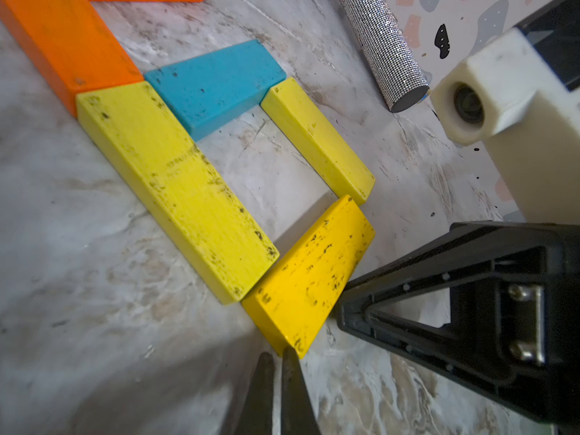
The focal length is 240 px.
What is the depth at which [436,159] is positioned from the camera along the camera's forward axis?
0.325m

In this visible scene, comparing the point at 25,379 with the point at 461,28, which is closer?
the point at 25,379

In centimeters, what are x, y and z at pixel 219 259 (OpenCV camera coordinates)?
(-2.7, 1.5, 8.8)

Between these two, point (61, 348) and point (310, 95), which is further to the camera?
point (310, 95)

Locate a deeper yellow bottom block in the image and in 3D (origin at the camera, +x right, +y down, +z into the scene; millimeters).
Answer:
[309, 286], at (8, 29, 109)

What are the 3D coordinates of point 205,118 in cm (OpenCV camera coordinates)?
(-3.9, -4.2, 10.9)

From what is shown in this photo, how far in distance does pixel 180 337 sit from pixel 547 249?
12.9 centimetres

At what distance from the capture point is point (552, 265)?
9.0cm

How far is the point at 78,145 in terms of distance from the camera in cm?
8.6

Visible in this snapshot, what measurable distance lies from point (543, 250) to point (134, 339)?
5.53 inches

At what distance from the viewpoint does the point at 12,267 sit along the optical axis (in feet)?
0.208

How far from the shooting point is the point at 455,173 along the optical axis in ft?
1.141

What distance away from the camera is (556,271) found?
9.0cm

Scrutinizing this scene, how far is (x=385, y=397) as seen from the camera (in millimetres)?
130

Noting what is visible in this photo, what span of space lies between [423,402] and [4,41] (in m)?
0.252

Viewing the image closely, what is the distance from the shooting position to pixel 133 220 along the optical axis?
3.46 inches

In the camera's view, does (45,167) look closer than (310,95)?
Yes

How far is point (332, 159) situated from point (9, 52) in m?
0.152
